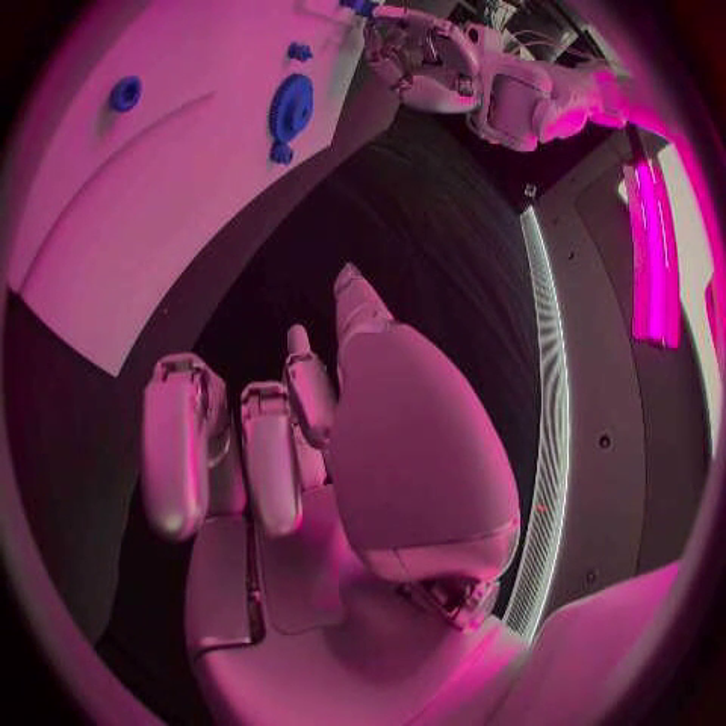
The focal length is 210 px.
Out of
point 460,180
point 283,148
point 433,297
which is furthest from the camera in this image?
point 460,180

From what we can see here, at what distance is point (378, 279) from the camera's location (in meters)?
0.739

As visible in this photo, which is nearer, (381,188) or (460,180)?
(381,188)

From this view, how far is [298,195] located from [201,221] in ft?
0.761

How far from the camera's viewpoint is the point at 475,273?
1.023 metres

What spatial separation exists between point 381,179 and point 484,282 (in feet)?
2.485

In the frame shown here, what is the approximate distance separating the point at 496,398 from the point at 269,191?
1.054 meters

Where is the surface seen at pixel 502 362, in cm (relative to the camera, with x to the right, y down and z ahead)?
(77.6, -0.7, 92.3)

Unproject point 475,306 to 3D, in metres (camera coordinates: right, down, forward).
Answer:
(0.616, -0.241, 0.940)

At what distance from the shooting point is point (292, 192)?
28.6cm

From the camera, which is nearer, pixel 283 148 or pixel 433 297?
pixel 283 148

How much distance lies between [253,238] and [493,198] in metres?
2.506

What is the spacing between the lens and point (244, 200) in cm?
17.3

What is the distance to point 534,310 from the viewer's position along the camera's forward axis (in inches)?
51.28

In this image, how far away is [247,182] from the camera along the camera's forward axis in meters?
0.160

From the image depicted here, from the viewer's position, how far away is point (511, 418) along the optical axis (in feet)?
2.810

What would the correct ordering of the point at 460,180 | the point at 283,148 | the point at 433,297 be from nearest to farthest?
the point at 283,148 → the point at 433,297 → the point at 460,180

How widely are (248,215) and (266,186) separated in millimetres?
38

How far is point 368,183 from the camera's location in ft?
2.828

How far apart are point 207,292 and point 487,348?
1.088 m

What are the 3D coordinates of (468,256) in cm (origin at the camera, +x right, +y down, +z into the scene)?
(65.5, -51.1, 103.6)

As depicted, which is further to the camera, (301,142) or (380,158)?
(380,158)

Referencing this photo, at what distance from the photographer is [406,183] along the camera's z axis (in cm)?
100.0
